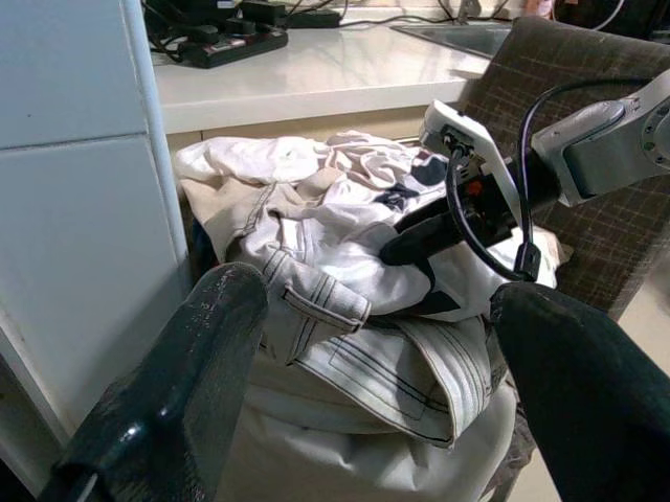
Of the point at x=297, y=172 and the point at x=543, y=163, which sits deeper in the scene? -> The point at x=297, y=172.
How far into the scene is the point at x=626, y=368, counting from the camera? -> 63 mm.
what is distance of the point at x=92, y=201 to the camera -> 277 mm.
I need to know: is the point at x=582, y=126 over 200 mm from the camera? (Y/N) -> Y.
